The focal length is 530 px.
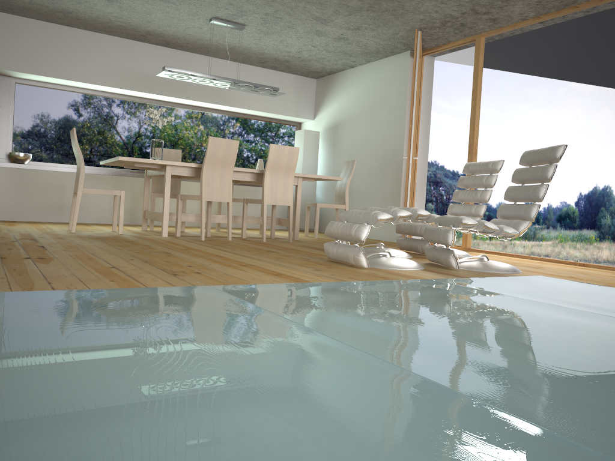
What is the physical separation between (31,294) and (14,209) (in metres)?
5.05

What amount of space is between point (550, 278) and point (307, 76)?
5.71 metres

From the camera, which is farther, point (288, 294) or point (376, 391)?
point (288, 294)

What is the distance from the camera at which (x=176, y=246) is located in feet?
14.5

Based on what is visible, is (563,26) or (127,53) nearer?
(563,26)

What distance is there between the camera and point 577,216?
16.3ft

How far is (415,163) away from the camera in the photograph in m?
6.84

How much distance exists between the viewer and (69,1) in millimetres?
5756

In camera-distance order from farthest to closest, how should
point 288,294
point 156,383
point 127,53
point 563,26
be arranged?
point 127,53
point 563,26
point 288,294
point 156,383

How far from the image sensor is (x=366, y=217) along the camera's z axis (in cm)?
370

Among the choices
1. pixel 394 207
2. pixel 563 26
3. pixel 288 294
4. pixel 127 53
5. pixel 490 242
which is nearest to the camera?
pixel 288 294

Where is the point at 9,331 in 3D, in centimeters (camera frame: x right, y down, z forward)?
(-84, 33, 150)

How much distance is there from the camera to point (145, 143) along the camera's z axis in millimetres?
7635

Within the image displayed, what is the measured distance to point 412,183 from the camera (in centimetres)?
676

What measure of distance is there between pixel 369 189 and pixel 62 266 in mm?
5016

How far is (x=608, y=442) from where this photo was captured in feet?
3.26

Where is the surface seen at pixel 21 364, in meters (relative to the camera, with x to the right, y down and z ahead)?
(-0.66, 0.35, 1.23)

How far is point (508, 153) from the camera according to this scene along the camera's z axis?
5.63 meters

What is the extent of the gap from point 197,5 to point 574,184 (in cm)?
419

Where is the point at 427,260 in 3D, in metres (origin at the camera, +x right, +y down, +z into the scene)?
(1.03, 0.39, 4.56)

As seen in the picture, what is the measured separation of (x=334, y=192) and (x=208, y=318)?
6.32 metres

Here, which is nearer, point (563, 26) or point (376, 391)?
point (376, 391)

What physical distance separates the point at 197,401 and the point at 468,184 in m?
4.86
